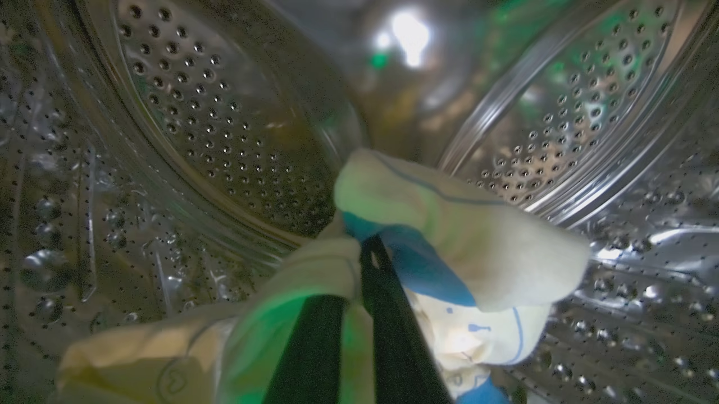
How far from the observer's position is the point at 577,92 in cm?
24.6

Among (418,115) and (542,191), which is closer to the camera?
(418,115)

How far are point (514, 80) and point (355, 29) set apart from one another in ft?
0.489

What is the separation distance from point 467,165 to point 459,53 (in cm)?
11.1

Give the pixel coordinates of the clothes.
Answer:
[477, 247]

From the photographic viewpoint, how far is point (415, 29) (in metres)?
0.219

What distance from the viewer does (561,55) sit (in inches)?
9.12

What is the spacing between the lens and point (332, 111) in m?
0.252

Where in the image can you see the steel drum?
[224,113]

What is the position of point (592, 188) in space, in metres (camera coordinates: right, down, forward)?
(0.241, -0.008, 0.275)

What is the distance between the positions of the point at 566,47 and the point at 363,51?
0.574 feet

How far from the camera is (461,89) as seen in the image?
9.82 inches

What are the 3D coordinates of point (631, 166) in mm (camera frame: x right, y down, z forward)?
(257, -28, 247)

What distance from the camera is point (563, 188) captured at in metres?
0.294

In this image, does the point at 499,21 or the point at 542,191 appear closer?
the point at 499,21

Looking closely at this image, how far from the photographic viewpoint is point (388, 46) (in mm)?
226

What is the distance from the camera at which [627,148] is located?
25.6cm

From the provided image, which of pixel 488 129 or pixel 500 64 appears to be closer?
pixel 500 64

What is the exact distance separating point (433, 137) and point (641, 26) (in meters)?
0.188
